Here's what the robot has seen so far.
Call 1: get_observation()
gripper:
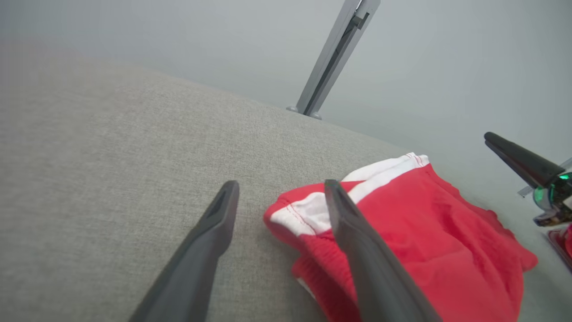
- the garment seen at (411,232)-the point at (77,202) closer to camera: The point at (77,202)
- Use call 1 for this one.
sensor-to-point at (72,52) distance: 23.7 centimeters
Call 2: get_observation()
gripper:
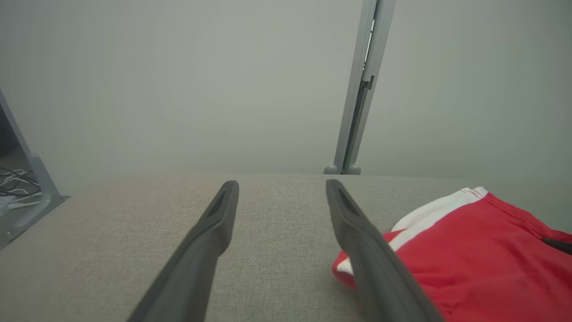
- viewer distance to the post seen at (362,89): 58.9 centimeters
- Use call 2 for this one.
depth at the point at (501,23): 49.3 centimeters
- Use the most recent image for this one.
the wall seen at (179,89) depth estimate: 57.5 centimeters
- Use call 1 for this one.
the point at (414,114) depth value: 65.3 centimeters
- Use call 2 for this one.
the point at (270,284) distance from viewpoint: 19.3 centimeters
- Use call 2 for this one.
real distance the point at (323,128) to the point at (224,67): 31.3 centimeters
